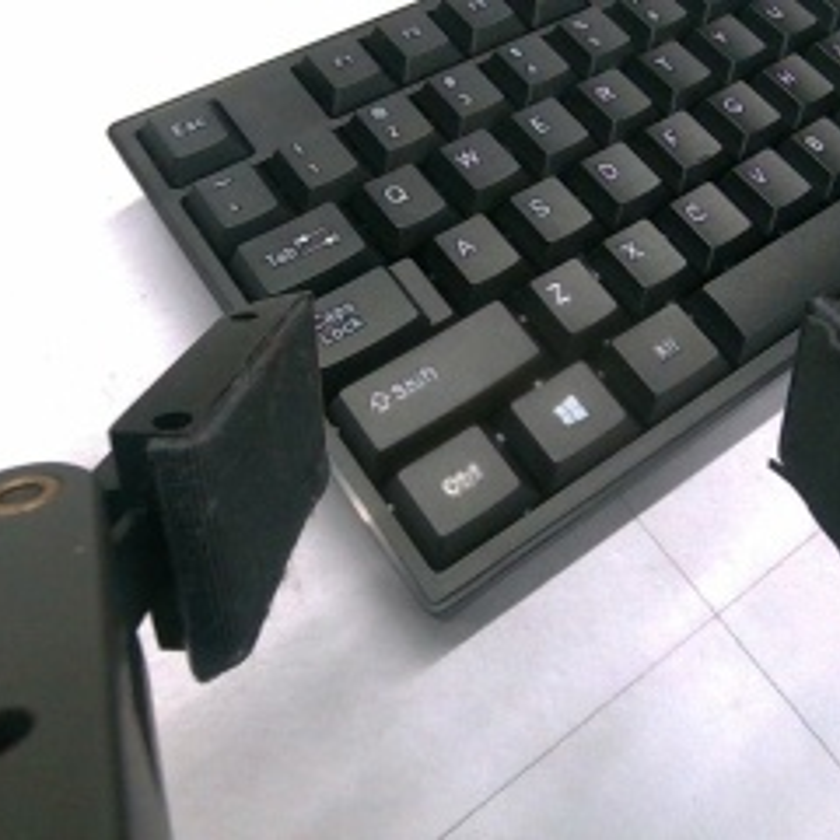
Hey, how wide's the key located at (463, 369)? Give it in mm. Number only.
16
